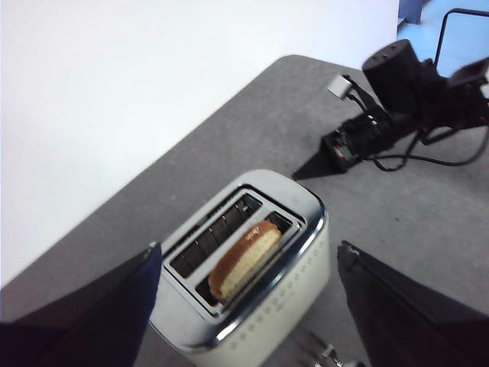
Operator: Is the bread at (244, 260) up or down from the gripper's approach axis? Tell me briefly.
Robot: You'd move down.
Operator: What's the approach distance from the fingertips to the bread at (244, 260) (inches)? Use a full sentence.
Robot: In the gripper's forward direction, the gap from the tips to the bread at (244, 260) measures 8.3 inches.
